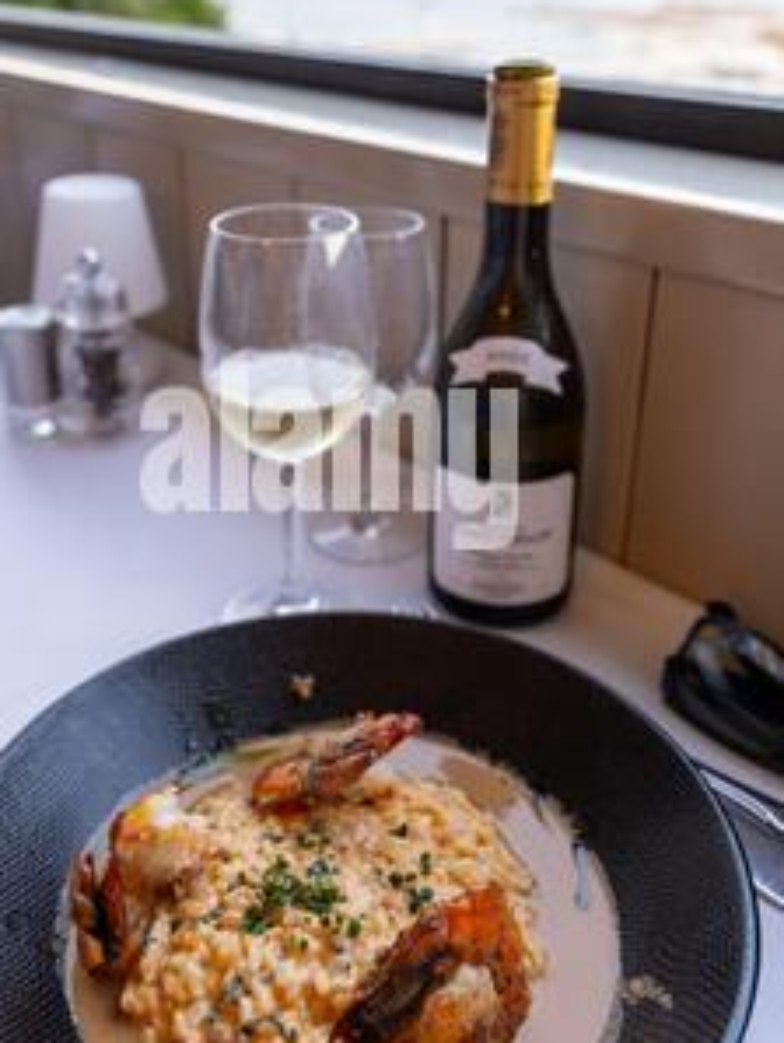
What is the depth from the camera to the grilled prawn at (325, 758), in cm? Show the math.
Edges: (252, 804), (420, 720)
Real size across the view ≈ 9.1 cm
Apparent size = √((420 - 252)² + (804 - 720)²) = 188 px
Focal length ≈ 1100 px
Distance = focal length × real size / apparent size = 1100 × 9.1 / 188 = 53.2 cm
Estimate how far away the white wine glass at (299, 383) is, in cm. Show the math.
Edges: (286, 202), (286, 613)
Real size across the view ≈ 24.8 cm
Apparent size = 613 - 202 = 411 px
Distance = focal length × real size / apparent size = 1100 × 24.8 / 411 = 66.4 cm
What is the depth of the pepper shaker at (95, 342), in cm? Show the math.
Edges: (91, 248), (96, 436)
Real size across the view ≈ 17.3 cm
Apparent size = √((96 - 91)² + (436 - 248)²) = 188 px
Distance = focal length × real size / apparent size = 1100 × 17.3 / 188 = 101.2 cm
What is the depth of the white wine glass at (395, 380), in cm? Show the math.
Edges: (391, 208), (364, 566)
Real size across the view ≈ 25.5 cm
Apparent size = √((391 - 364)² + (566 - 208)²) = 359 px
Distance = focal length × real size / apparent size = 1100 × 25.5 / 359 = 78.1 cm
